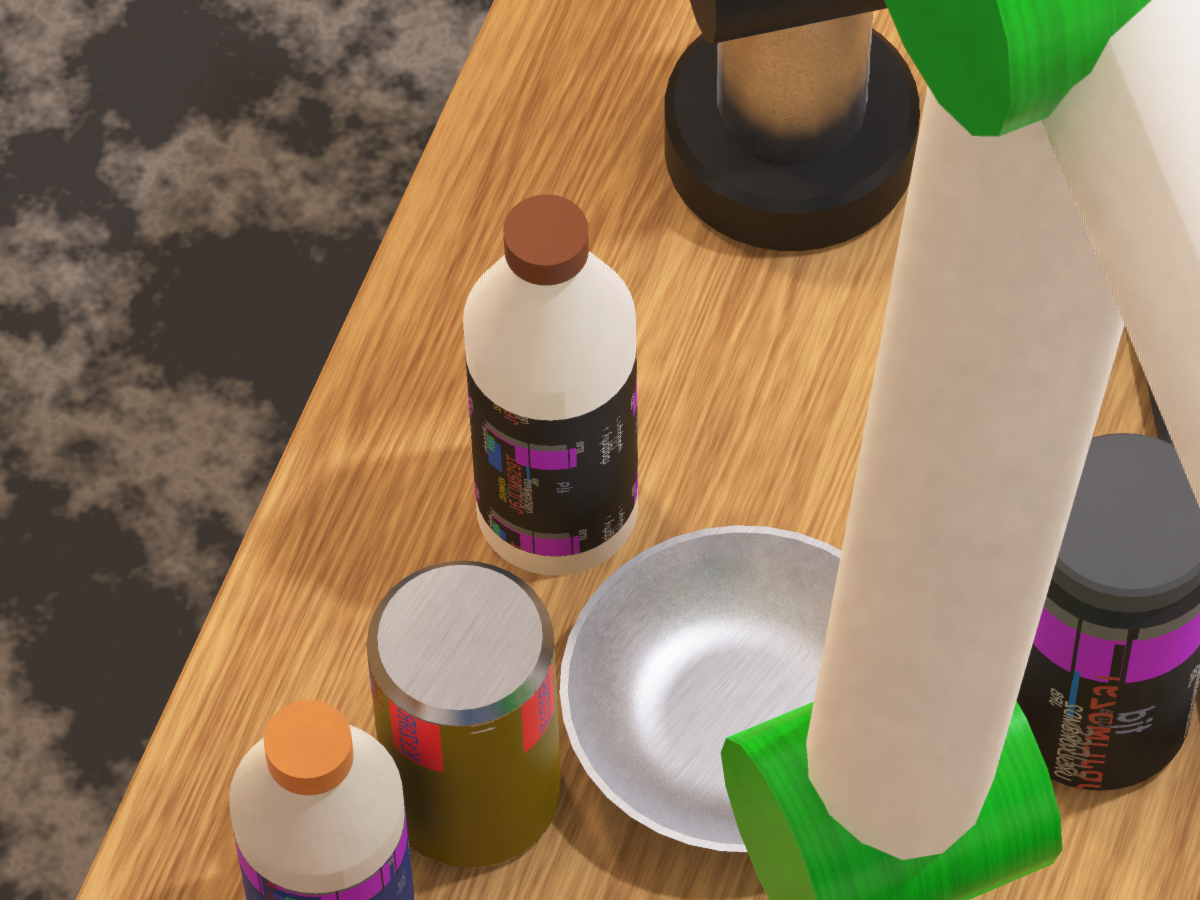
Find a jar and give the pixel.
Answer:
(1119,621)

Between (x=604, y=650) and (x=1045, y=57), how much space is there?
77.0 centimetres

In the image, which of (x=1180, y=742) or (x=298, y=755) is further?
(x=1180, y=742)

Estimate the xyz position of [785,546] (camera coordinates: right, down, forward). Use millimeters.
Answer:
(70, 36, 1746)

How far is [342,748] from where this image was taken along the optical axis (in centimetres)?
157.2

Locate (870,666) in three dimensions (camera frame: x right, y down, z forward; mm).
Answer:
(79, 63, 1352)

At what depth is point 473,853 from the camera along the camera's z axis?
1.693 metres

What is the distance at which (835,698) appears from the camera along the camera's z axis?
1.398m

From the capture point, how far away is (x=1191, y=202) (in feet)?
3.244

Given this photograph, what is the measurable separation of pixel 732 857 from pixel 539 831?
7.2cm

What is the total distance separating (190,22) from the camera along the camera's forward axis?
2895mm

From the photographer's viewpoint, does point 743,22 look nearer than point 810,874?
No

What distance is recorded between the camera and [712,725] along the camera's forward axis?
5.684ft

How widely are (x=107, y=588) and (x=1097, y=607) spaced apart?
1.177m

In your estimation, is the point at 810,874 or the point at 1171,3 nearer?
the point at 1171,3

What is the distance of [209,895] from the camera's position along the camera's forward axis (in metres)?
1.703

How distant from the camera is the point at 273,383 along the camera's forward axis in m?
2.758

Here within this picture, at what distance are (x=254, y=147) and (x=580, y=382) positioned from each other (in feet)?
3.998
